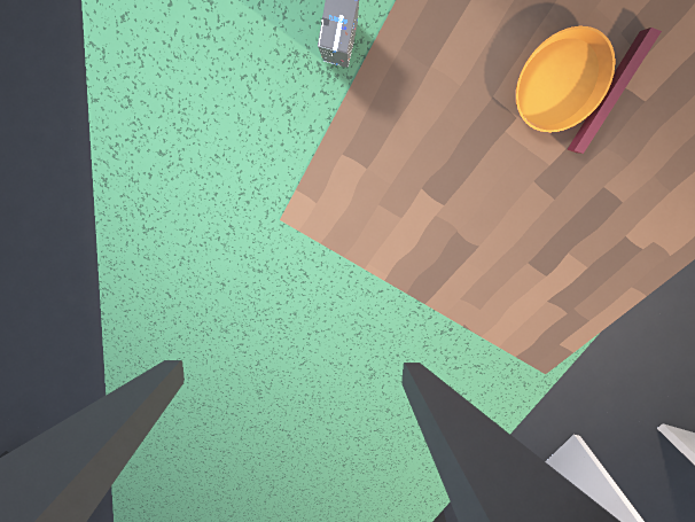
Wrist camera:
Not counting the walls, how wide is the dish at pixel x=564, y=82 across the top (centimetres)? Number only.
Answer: 7
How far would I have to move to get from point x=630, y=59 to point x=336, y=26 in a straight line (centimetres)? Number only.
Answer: 24
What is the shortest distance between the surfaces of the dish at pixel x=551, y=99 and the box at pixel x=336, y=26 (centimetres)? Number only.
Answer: 14
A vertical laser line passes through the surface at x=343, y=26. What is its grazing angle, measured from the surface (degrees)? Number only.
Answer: 90
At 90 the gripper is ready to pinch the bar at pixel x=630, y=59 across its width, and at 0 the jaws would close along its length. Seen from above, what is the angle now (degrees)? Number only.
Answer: 75
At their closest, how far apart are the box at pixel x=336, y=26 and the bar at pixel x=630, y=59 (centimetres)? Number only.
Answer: 22
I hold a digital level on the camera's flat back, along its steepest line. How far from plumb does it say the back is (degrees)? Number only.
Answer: 67
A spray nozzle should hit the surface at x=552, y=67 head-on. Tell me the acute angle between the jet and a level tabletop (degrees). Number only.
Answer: 90
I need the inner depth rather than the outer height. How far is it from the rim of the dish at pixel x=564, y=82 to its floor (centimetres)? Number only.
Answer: 1
